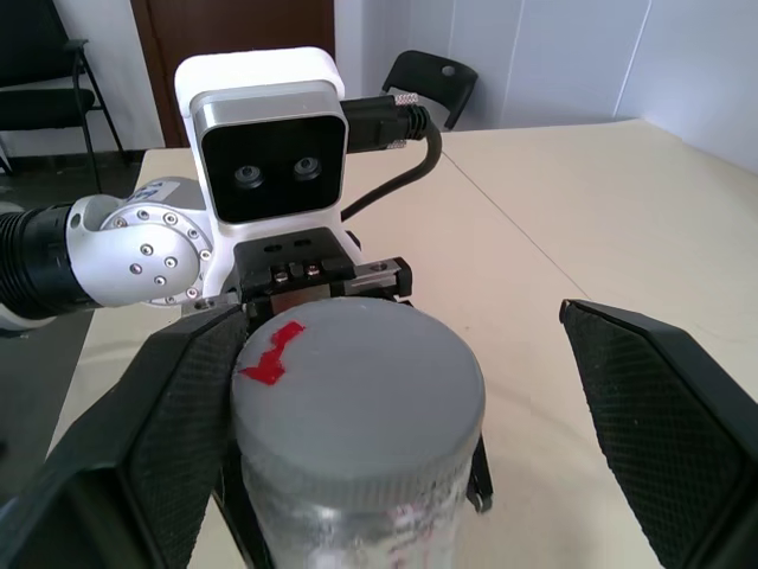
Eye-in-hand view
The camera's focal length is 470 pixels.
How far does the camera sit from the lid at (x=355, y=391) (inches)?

3.2

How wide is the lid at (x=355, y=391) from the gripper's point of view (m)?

0.044

